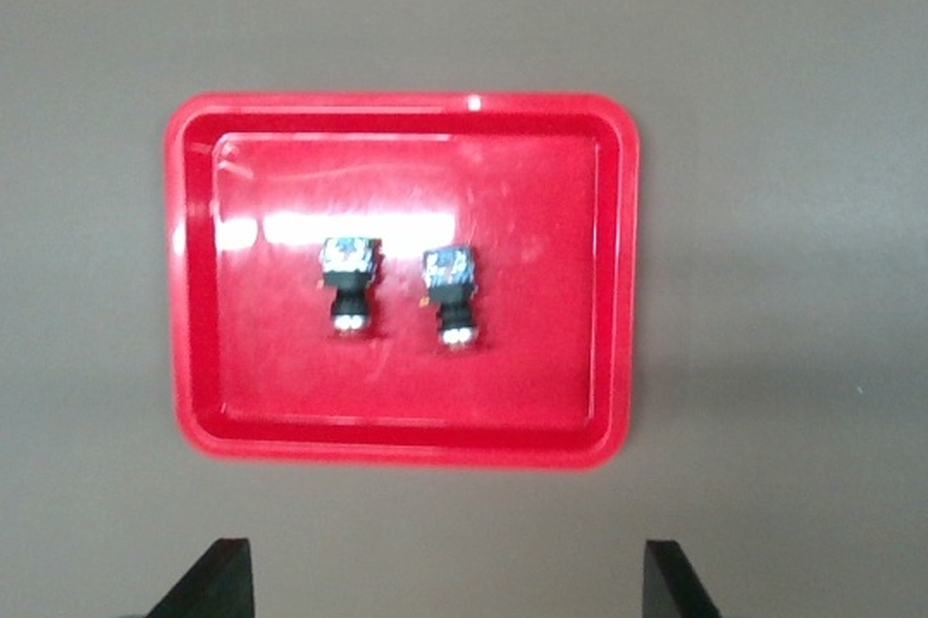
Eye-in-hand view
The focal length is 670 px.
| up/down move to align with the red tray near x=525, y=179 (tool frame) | up: 14.2 centimeters |
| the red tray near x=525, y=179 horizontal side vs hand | right |
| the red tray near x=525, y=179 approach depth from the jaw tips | 33.7 centimeters |
